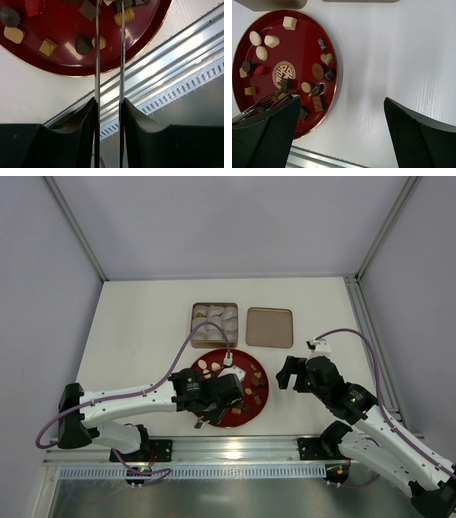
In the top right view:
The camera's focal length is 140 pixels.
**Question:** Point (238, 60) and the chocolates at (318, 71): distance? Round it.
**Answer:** roughly 24cm

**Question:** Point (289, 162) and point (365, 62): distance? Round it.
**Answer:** roughly 30cm

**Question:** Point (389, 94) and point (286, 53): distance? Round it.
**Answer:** roughly 25cm

